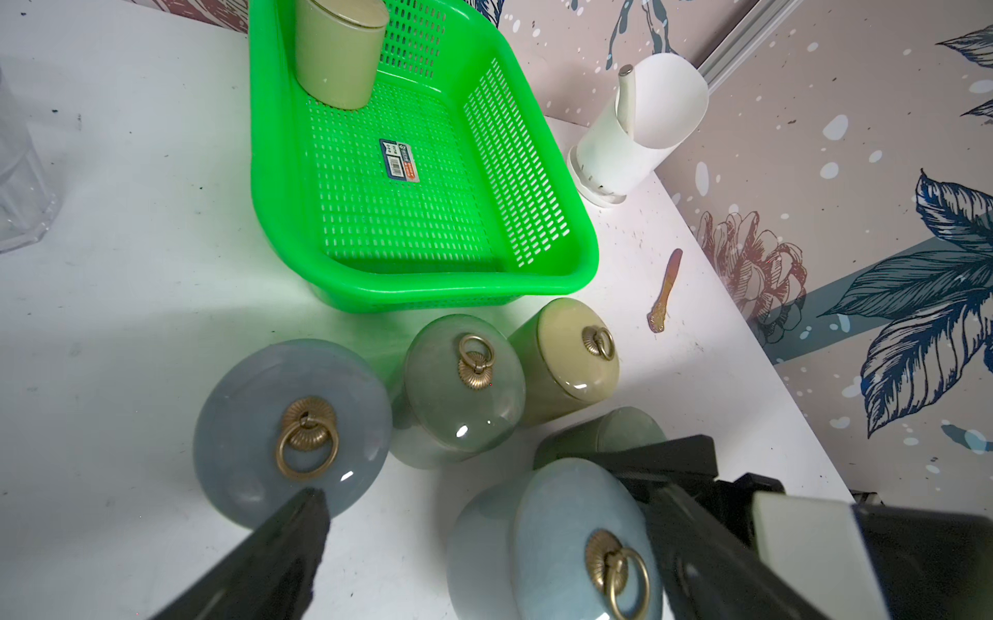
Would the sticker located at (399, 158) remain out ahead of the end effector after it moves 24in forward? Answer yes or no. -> no
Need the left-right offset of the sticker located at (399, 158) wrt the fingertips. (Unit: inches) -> left by 3.9
